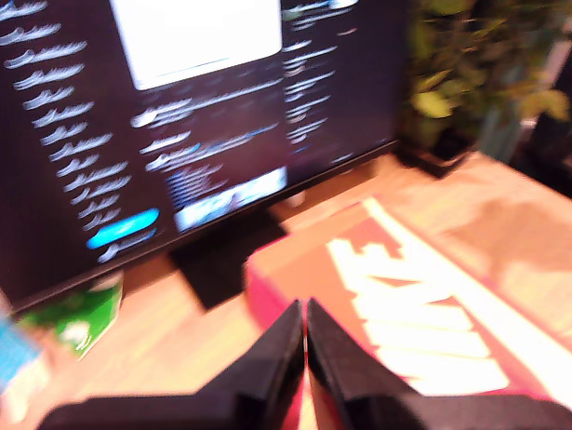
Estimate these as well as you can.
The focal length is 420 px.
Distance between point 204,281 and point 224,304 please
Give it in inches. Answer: 2 inches
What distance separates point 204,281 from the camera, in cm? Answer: 58 centimeters
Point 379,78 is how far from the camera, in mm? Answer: 550 millimeters
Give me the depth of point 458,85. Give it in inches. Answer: 26 inches
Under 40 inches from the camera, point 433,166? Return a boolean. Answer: True
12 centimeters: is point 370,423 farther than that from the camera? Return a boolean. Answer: False
